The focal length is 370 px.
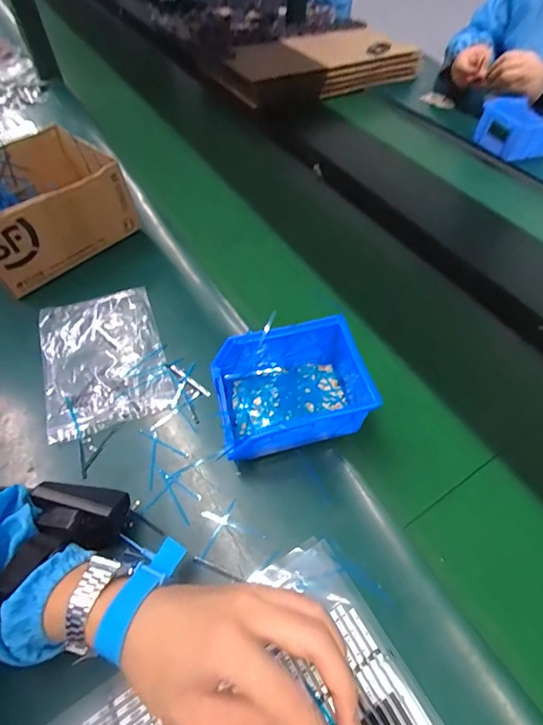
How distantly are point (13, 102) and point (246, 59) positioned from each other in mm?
558

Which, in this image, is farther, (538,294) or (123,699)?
(538,294)

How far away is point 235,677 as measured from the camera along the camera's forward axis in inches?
7.47

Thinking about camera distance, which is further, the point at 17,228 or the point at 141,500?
the point at 17,228

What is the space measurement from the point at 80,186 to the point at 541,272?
40.99 inches

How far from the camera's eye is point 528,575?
0.319 m

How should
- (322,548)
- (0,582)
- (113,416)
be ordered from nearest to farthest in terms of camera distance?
(0,582)
(322,548)
(113,416)

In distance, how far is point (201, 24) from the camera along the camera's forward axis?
46.31 inches

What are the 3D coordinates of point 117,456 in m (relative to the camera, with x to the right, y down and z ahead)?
(-0.152, 0.094, 0.371)

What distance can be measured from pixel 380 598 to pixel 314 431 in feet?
0.471

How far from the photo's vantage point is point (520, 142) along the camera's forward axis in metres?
0.696

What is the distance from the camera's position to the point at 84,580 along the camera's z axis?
0.838 ft

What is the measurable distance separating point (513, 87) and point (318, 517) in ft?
3.232

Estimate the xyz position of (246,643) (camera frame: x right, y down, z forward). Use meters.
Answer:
(-0.013, 0.151, 0.196)

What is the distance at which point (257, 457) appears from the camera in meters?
0.360

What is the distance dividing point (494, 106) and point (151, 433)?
2.882 ft

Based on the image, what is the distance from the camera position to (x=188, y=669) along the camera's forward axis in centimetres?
19.8

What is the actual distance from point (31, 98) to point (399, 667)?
1204 millimetres

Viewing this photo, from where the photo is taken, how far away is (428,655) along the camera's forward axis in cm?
27.3

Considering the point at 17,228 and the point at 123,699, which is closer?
the point at 123,699

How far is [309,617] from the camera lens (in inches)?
8.52

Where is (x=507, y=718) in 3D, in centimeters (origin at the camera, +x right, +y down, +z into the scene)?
(16.6, 25.1, 25.0)

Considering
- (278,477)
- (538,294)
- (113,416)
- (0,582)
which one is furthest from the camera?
(538,294)
